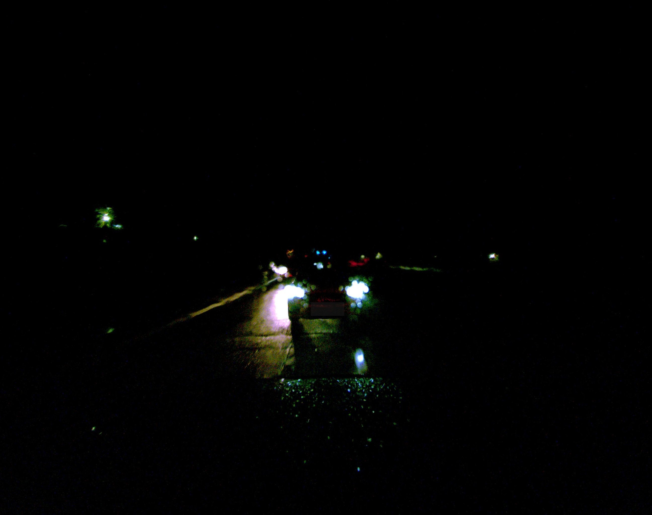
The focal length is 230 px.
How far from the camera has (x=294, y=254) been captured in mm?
71673

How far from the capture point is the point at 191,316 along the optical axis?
675 centimetres

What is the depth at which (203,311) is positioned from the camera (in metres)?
7.38

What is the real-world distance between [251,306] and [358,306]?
4829 mm

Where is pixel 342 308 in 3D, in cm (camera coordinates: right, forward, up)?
(34, 521, -109)

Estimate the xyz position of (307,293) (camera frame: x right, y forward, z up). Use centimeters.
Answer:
(-45, 515, -74)

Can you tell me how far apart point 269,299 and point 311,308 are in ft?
18.0

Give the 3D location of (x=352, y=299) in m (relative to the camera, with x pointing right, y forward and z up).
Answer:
(0.61, 5.56, -0.95)

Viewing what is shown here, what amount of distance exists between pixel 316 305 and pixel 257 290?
897 cm

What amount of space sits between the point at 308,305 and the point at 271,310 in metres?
3.29

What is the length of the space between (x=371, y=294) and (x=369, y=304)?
2.25m

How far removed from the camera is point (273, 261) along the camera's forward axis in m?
66.5

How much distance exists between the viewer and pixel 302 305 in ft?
16.2

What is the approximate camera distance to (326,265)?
701 cm

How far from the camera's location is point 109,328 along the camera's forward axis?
583 cm

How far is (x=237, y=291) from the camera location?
1133cm

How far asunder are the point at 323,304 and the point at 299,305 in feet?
1.83

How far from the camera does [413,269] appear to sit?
21.6m
